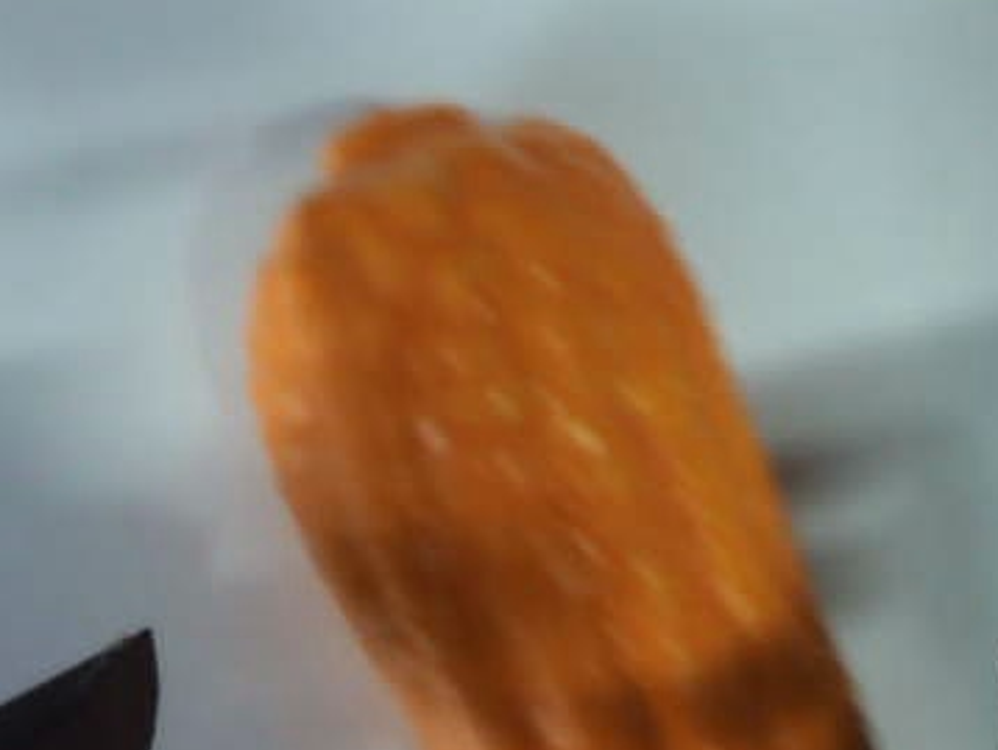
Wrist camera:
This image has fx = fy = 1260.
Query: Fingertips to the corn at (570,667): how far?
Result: 0.009 m
